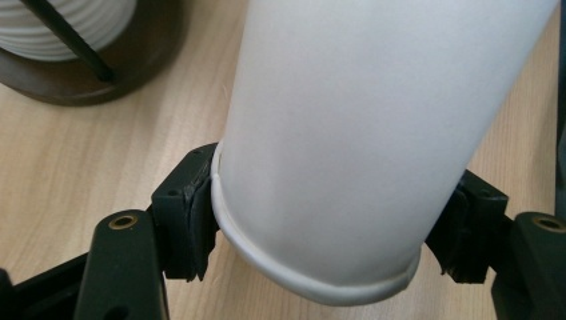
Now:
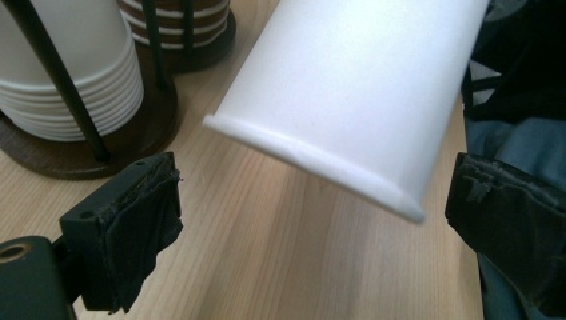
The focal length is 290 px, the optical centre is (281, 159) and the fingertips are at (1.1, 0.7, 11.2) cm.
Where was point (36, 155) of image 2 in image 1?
[32, 80]
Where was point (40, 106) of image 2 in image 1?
[6, 15]
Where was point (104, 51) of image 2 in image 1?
out of view
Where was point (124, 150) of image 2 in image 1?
[128, 63]
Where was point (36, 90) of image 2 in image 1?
out of view
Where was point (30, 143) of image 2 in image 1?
[19, 66]
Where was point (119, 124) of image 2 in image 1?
[114, 33]
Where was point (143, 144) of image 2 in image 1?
[148, 55]
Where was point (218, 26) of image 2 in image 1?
out of view
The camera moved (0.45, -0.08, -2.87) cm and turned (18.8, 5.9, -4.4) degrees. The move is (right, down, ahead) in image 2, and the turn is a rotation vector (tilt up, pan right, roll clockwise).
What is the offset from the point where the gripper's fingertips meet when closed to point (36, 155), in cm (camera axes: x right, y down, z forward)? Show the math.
In image 1: (32, 80)
Lens distortion: small
With the camera's turn undone = (32, 80) rotated by (-18.8, -5.9, 4.4) degrees = (-7, 153)
Shift in x = -7 − 36 = -43 px
Pixels from centre = -7 − 281 = -288 px
Depth = (focal length × move right − pixels from centre × move ahead) / shift = (290 × 0.45 − (-288) × (-2.87)) / (-43) = (130.5 − 826.56) / (-43) = -696.06 / (-43) = 16.2 cm
Right of the camera = (x − centre x) × depth / focal length = (36 − 281) × 16.2 / 290 = -13.7 cm
Down from the camera = (y − centre y) × depth / focal length = (155 − 159) × 16.2 / 290 = -0.2 cm
Offset = (right, down, depth) − fingertips = (-13.7, -0.2, 16.2) − (1.1, 0.7, 11.2) = (-14.8, -0.9, 5.0) cm
If I closed now, would that point be between the fingertips? no
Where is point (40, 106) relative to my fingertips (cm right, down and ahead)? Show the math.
In image 1: (6, 15)
Lens distortion: small
With the camera's turn undone = (6, 15) rotated by (-18.8, -5.9, 4.4) degrees = (-11, 91)
Shift in x = -11 − 40 = -51 px
Pixels from centre = -11 − 281 = -292 px
Depth = (focal length × move right − pixels from centre × move ahead) / shift = (290 × 0.45 − (-292) × (-2.87)) / (-51) = (130.5 − 838.04) / (-51) = -707.54 / (-51) = 13.9 cm
Right of the camera ≈ -11.7 cm
Down from the camera ≈ -2.6 cm
Offset = (right, down, depth) − fingertips = (-11.7, -2.6, 13.9) − (1.1, 0.7, 11.2) = (-12.8, -3.3, 2.7) cm
If I closed now, would that point be between the fingertips? no
